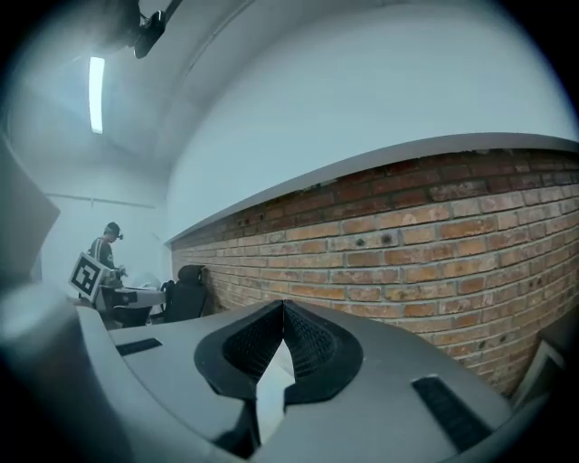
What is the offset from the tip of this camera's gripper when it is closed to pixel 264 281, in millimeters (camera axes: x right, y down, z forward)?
(-113, 201, 557)

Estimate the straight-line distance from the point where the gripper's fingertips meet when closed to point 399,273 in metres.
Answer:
0.435

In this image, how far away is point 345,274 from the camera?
448 millimetres

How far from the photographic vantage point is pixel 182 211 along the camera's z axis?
1.196 metres

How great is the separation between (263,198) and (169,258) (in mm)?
2680

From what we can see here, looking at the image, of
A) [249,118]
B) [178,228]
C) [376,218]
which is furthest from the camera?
[178,228]

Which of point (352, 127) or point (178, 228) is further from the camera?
point (178, 228)

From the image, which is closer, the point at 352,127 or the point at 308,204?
the point at 352,127

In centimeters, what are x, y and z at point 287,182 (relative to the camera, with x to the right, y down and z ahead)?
(-0.4, -16.8, 44.9)

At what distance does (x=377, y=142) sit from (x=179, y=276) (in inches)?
61.35

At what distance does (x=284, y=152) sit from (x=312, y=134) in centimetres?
11.7

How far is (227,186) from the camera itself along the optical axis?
0.656 meters

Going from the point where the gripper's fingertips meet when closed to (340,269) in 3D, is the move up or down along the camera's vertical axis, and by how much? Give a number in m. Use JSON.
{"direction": "down", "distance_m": 0.080}

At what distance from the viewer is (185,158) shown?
4.516 feet

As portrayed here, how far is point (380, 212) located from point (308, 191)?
28.9 cm

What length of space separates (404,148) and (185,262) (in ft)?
7.006

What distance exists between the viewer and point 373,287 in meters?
0.390

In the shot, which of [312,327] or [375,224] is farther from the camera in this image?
[375,224]

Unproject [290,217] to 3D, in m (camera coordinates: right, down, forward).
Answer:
(0.011, -0.062, 0.595)

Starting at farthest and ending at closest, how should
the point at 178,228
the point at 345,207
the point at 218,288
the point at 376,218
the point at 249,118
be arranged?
the point at 178,228
the point at 218,288
the point at 249,118
the point at 345,207
the point at 376,218

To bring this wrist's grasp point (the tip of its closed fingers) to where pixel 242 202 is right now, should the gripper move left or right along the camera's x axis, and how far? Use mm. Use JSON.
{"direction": "left", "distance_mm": 205}

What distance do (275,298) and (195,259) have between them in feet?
3.581

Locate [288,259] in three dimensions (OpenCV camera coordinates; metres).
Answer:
(-0.001, 0.125, 0.591)

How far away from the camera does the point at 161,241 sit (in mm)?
2028

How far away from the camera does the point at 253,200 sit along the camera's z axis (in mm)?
593

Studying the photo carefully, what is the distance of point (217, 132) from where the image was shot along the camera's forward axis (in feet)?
2.758

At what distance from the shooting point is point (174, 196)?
156.6 centimetres
